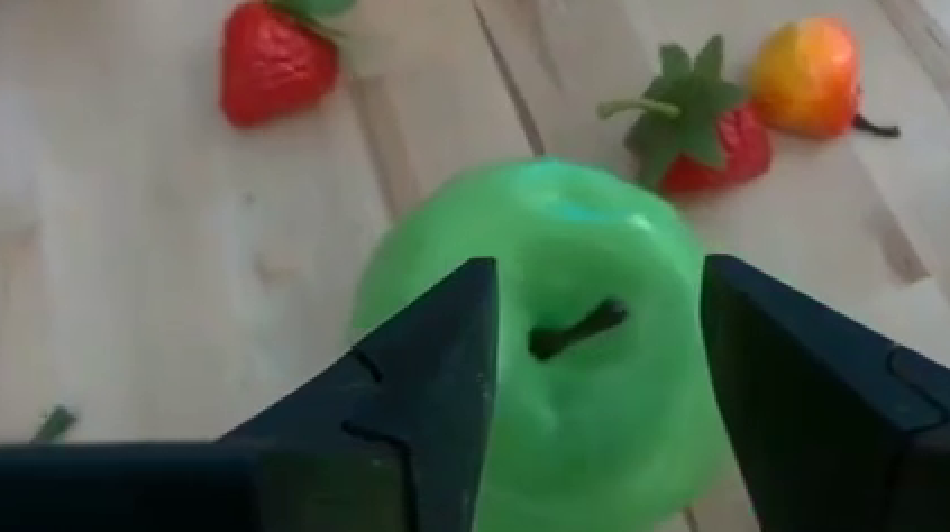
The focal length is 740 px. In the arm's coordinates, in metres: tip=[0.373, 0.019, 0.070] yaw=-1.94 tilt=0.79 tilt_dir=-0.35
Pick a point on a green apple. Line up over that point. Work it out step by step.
Green apple: at (533, 360)
Spot straight below the gripper: (612, 317)
Gap right in the picture ≈ -0.012 m
Gap up in the picture ≈ -0.007 m
Picture right, in the arm's axes = (cos(yaw), sin(yaw)) = (cos(-1.94), sin(-1.94)) = (-0.361, -0.933)
Picture up, in the arm's axes = (-sin(yaw), cos(yaw)) = (0.933, -0.361)
Move = gap right × picture right + gap up × picture up = -0.012 × (-0.361, -0.933) + (-0.007) × (0.933, -0.361) = (-0.002, 0.014) m
Target = tip + move = (0.373, 0.019) + (-0.002, 0.014) = (0.371, 0.033) m
Length of the move = √((-0.002)² + 0.014²) = 0.014 m
Already lined up (within 0.02 m)? 0.014 < 0.02, so yes
